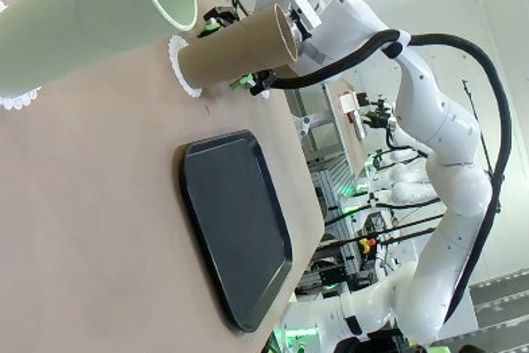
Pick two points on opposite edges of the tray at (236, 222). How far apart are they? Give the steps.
True size: about 28.3 cm
Edge pixels: (209, 139), (269, 308)
Size in pixels = sqrt((269 - 209)^2 + (308 - 139)^2) = 179 px
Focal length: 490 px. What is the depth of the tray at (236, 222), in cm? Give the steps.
Distance = focal length * true size / size in pixels = 490 * 28.3 / 179 = 77.5 cm
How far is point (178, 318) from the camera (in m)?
0.50
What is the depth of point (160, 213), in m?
0.53
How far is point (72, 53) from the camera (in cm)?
29.2
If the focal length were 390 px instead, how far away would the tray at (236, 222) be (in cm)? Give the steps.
Distance = focal length * true size / size in pixels = 390 * 28.3 / 179 = 61.7 cm
